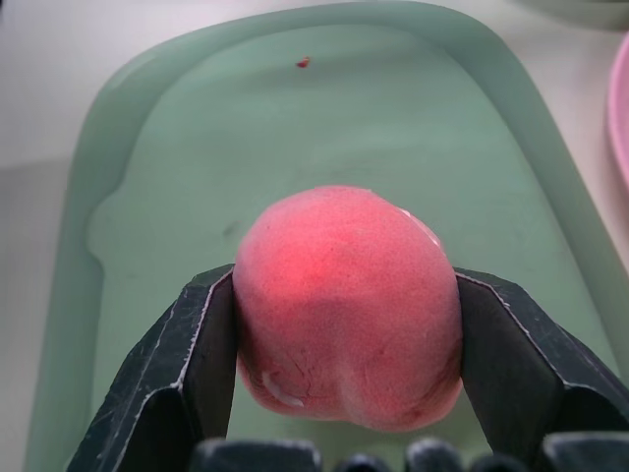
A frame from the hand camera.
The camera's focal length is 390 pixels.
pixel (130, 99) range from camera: 183 mm
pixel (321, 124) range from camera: 170 mm
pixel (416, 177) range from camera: 156 mm
